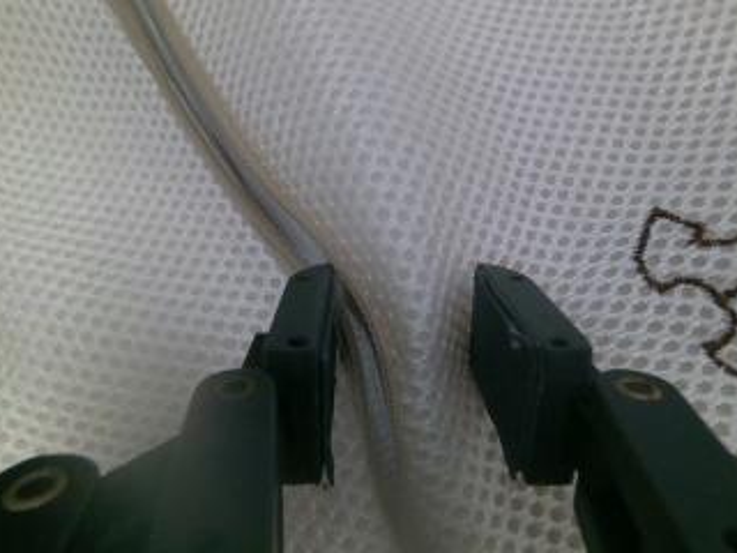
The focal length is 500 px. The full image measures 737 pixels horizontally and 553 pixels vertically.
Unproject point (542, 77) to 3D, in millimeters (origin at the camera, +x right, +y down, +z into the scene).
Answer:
(40, -46, 115)

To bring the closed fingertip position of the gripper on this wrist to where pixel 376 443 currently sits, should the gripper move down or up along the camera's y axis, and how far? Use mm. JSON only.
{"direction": "down", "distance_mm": 25}

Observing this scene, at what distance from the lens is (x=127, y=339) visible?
0.336ft

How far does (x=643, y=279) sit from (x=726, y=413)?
27 mm

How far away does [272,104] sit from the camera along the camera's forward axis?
112mm

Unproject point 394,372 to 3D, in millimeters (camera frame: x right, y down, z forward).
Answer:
(5, 18, 95)

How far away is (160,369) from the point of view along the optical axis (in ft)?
0.333

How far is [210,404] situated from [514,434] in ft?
0.149

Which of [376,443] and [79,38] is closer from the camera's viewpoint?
[376,443]

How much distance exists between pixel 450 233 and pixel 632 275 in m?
0.036

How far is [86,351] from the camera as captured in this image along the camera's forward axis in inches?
3.97

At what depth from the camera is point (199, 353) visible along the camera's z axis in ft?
0.336

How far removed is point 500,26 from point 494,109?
2.6cm

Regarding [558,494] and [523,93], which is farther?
[523,93]

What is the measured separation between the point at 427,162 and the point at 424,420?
50 mm

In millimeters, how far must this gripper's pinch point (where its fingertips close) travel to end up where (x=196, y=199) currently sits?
53

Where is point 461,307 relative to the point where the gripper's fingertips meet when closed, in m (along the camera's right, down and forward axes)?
(0.011, 0.000, -0.014)

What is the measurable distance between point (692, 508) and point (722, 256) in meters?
0.069

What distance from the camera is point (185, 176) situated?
0.389 feet

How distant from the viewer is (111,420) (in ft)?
0.325

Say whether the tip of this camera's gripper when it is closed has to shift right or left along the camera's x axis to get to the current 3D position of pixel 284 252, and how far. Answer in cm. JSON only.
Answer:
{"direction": "left", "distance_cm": 2.5}

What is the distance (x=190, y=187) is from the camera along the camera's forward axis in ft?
0.386

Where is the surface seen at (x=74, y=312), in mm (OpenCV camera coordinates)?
(-62, 7, 103)

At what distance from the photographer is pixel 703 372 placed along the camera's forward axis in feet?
0.294
